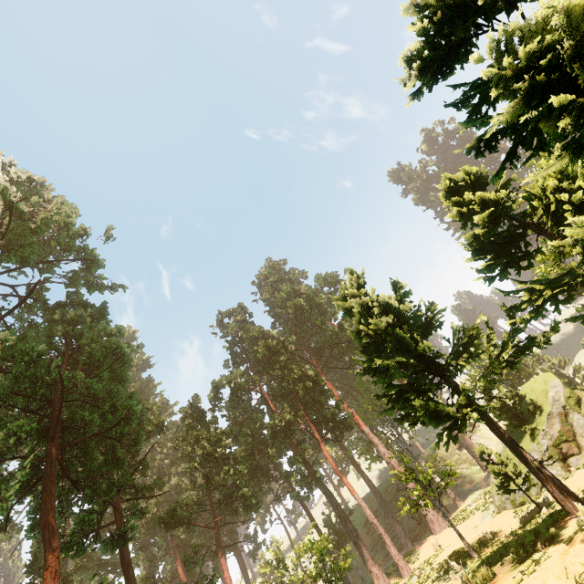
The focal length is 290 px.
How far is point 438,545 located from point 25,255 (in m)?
39.1

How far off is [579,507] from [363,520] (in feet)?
159

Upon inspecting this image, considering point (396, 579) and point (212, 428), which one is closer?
point (396, 579)

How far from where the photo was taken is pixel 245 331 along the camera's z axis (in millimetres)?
43750

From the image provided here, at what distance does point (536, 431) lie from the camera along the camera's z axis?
19.2 metres

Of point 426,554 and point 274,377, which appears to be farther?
point 274,377

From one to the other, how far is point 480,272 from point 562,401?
689 inches

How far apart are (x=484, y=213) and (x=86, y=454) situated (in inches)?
1012

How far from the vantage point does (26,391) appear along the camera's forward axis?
60.1 feet

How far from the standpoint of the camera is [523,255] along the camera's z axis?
8.68m

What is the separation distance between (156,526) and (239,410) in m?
12.6

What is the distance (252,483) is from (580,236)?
36818 millimetres

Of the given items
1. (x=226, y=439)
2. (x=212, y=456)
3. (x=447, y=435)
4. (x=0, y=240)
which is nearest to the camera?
(x=447, y=435)

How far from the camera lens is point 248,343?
3944cm

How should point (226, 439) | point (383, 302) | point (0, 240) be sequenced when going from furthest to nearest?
1. point (226, 439)
2. point (0, 240)
3. point (383, 302)

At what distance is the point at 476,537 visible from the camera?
1792 centimetres

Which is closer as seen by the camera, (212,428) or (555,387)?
(555,387)

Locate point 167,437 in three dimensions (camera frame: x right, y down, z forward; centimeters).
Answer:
(-2150, 2512, 5041)

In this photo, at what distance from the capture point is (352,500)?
68.2 metres

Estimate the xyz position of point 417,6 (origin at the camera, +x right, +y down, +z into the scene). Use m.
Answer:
(1.34, -3.05, 3.12)

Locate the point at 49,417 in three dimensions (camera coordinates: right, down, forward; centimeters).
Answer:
(-1486, 769, 1791)

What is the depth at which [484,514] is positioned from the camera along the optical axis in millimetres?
21516

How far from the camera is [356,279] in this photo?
14156mm
